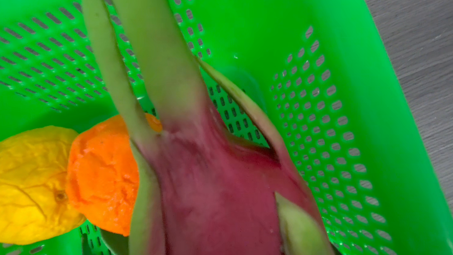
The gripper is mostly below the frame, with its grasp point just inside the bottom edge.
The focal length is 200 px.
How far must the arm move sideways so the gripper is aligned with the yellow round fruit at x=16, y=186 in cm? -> left: 13.5
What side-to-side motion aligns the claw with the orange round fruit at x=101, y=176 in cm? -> left: 8.5
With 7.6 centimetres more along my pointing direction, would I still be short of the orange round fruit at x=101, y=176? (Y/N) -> N
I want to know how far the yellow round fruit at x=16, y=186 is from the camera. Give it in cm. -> 11.9
